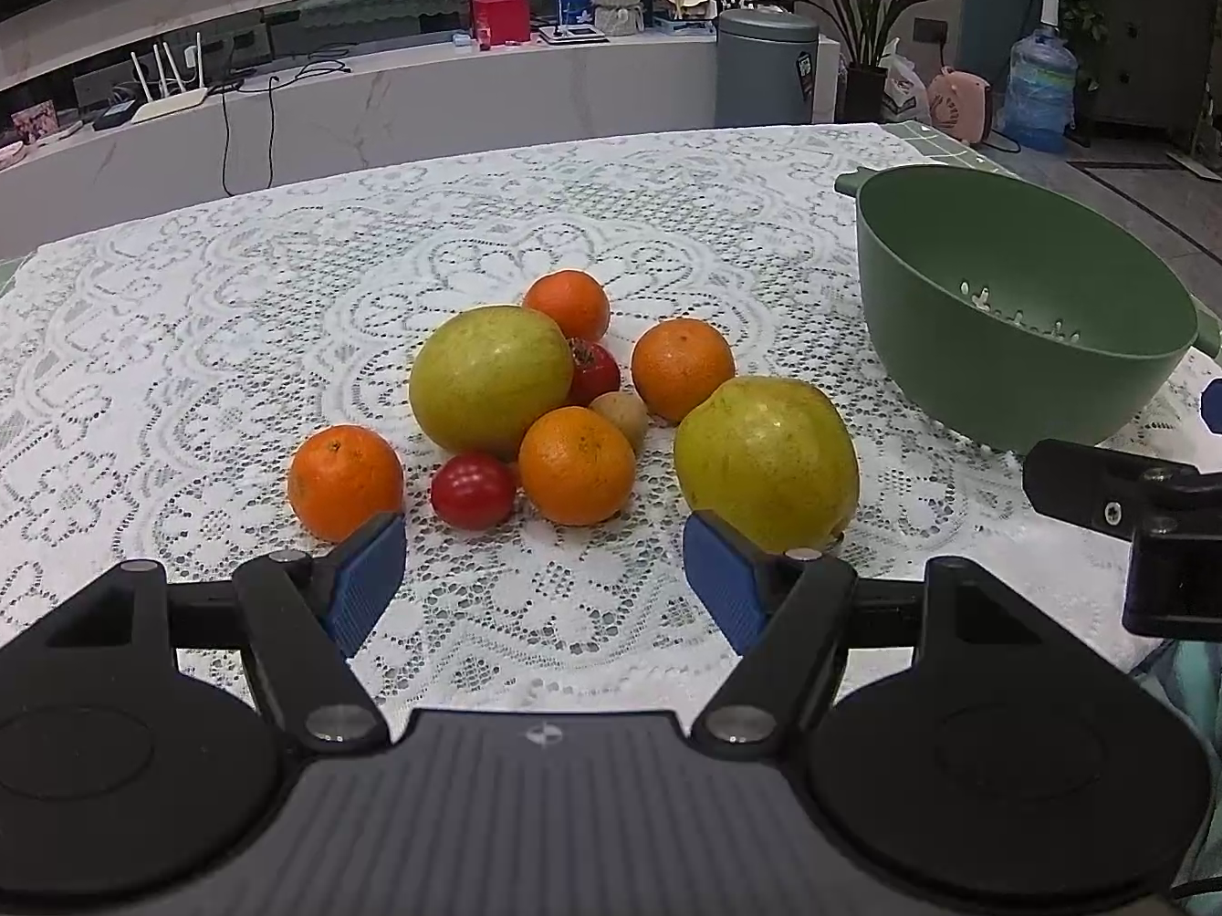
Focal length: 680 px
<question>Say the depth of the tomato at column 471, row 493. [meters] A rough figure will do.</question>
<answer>0.25 m.</answer>
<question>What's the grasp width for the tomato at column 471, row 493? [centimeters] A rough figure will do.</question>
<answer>3 cm.</answer>
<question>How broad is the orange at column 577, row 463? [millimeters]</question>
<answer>43 mm.</answer>
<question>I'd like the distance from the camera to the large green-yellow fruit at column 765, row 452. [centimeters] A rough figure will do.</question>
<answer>22 cm.</answer>
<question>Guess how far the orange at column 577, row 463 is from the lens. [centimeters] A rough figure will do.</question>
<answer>25 cm.</answer>
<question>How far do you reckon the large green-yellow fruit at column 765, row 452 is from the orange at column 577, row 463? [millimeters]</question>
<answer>68 mm.</answer>
